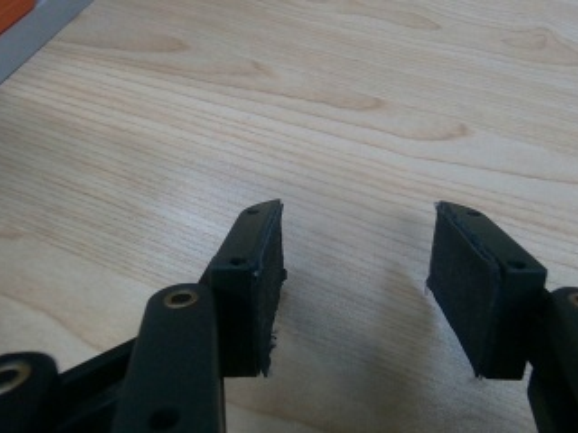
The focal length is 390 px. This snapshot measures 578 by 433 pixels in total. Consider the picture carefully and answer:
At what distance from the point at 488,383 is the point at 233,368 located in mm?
69

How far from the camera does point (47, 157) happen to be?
13.7cm

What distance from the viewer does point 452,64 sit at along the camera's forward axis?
16.1 centimetres

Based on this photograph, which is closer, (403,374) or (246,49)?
(403,374)

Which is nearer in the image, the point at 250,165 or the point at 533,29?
the point at 250,165

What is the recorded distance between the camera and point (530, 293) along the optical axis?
0.217ft

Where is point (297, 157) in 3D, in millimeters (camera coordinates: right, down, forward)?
(3, -20, 137)

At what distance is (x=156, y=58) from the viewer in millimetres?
162

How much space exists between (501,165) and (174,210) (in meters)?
0.113

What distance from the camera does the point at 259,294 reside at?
0.072 metres

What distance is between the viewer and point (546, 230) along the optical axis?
12.2cm

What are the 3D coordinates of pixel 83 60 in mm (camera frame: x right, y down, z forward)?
(-81, -62, 161)

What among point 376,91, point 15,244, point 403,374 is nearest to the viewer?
point 403,374

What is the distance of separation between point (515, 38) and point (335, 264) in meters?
0.140

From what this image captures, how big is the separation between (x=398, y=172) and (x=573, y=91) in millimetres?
90

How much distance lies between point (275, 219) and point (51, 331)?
69 millimetres

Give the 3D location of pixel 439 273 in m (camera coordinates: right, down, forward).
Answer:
(0.040, 0.015, 0.100)

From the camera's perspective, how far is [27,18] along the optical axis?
0.511 ft

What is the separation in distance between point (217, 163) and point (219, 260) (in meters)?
0.069

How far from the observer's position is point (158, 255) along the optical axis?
0.119m

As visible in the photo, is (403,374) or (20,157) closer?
(403,374)

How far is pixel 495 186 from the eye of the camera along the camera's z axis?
130 mm

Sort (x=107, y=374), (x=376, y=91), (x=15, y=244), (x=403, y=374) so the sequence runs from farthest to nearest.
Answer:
(x=376, y=91) > (x=15, y=244) > (x=403, y=374) > (x=107, y=374)
